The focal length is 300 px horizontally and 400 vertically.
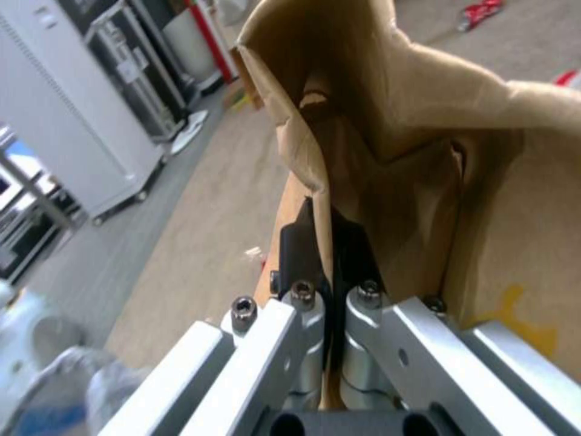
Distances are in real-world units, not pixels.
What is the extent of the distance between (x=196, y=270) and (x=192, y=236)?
19.8cm

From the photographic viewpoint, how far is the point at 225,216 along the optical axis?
1.162 m

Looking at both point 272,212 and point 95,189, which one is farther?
point 95,189

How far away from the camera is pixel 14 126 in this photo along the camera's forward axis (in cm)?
165.1

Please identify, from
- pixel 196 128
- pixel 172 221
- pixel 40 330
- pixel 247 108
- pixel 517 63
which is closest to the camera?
pixel 517 63

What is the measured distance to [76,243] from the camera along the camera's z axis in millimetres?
2099

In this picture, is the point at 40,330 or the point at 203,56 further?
the point at 203,56

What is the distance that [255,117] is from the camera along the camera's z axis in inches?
62.66

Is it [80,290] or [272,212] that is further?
[80,290]

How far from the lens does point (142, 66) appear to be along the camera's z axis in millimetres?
2079

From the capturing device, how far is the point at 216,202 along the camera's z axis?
4.187 ft

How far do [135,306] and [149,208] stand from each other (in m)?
0.672

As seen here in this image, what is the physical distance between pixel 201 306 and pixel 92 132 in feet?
4.005

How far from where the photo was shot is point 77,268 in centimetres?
179.9

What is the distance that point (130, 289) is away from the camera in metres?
1.263

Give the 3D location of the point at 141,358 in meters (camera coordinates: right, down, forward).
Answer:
(-0.479, 0.336, 0.944)

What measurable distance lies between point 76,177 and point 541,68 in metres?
2.250

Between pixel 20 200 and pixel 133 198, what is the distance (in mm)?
1155

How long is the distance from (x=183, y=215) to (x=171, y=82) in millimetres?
1197

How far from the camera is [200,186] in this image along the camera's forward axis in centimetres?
147.8

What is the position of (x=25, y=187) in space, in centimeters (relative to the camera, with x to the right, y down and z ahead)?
(-197.1, -17.8, 218.0)

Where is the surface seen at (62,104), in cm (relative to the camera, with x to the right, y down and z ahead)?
(-121.6, -45.9, 156.0)

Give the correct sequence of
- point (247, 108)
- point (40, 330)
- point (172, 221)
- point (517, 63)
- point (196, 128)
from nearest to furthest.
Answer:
1. point (517, 63)
2. point (40, 330)
3. point (172, 221)
4. point (247, 108)
5. point (196, 128)
